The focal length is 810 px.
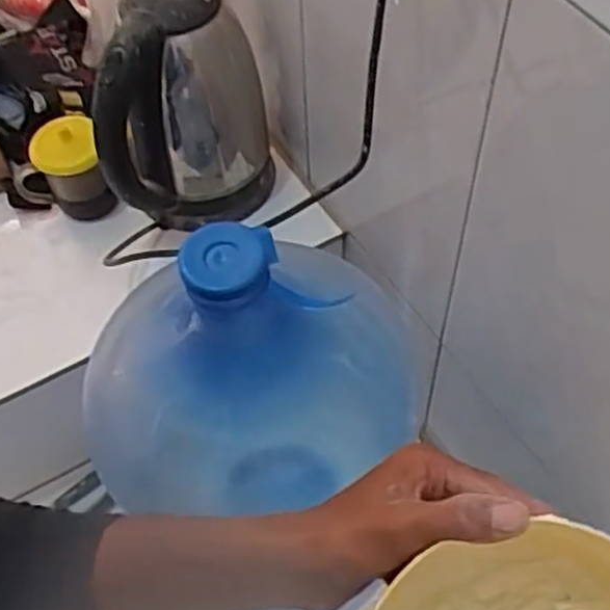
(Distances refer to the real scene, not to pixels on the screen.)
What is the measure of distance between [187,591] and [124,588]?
36 mm

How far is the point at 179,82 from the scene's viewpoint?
820 mm

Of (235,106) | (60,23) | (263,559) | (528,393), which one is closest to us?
(263,559)

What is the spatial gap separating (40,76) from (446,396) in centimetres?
62.3

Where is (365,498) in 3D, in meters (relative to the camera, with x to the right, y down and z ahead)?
(0.031, 0.100, 0.410)

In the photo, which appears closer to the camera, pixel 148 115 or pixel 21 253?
pixel 148 115

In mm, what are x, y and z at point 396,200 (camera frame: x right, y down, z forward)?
(101, -116, 898)

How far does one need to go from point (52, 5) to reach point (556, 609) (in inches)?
38.14

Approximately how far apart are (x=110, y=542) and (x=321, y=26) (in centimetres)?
60.4

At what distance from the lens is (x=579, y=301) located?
22.72 inches

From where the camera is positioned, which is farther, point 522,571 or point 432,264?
point 432,264

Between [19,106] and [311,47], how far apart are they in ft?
1.20

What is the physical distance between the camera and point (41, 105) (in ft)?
3.08

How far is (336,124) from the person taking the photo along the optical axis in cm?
95.0

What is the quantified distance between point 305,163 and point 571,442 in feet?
1.51

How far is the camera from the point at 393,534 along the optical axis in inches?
14.70

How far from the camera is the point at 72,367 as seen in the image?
31.61 inches

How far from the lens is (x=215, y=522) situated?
425 millimetres

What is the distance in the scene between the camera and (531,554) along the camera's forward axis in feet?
1.46

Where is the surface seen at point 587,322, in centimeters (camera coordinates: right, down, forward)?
(20.3, 1.3, 57.7)

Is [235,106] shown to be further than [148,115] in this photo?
Yes

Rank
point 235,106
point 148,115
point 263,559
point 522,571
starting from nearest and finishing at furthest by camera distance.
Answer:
point 263,559, point 522,571, point 148,115, point 235,106

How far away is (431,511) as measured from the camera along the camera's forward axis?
0.37 metres
